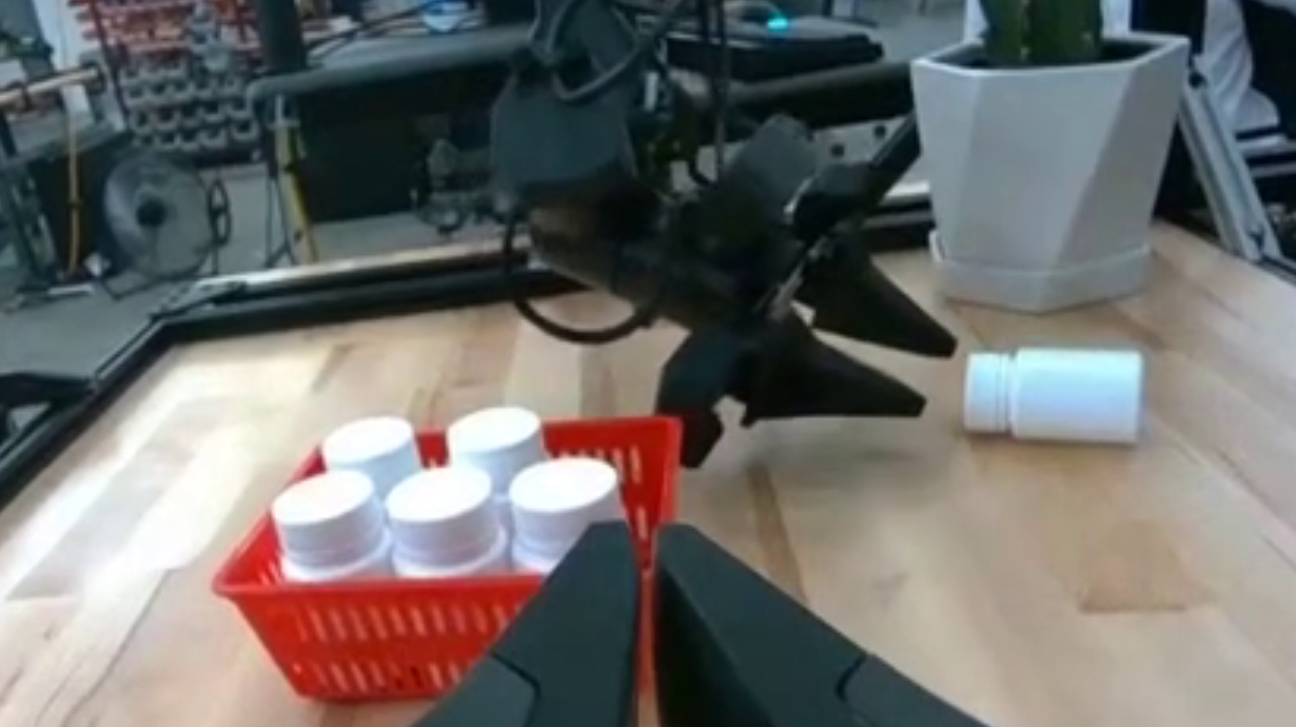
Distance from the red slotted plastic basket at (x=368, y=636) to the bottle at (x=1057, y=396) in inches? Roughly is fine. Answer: 12 in
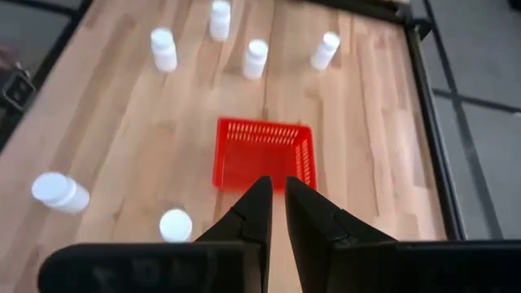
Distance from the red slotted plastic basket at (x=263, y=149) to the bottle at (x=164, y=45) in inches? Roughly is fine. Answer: 10 in
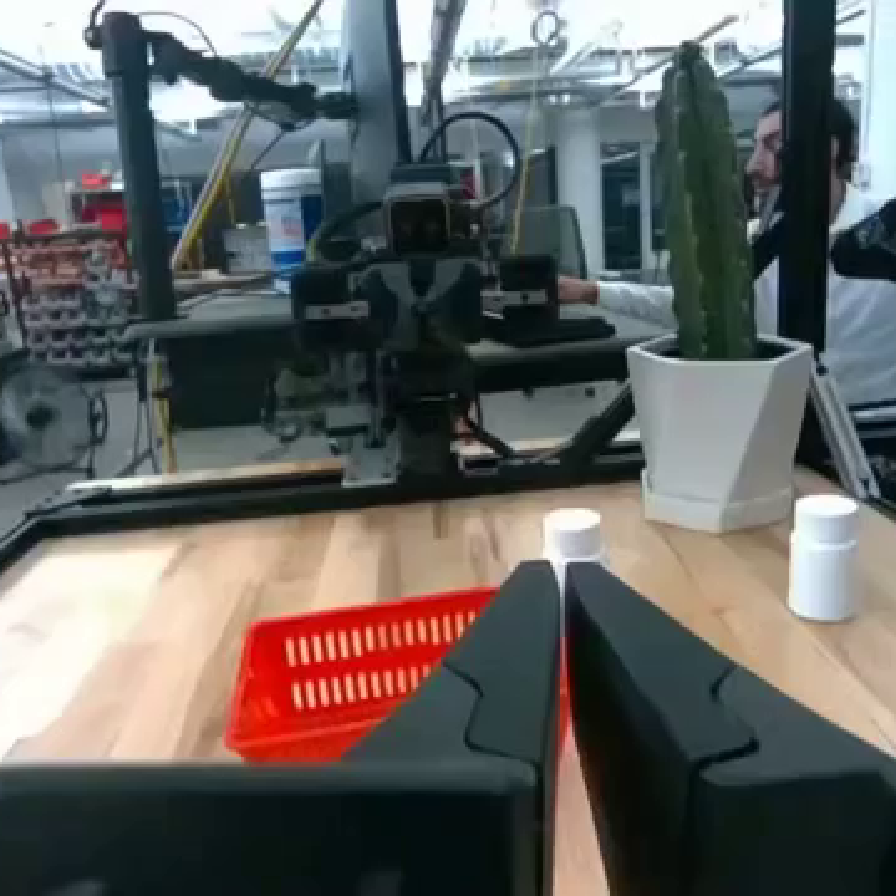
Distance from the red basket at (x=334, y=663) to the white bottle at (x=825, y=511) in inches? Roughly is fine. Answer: 12 in
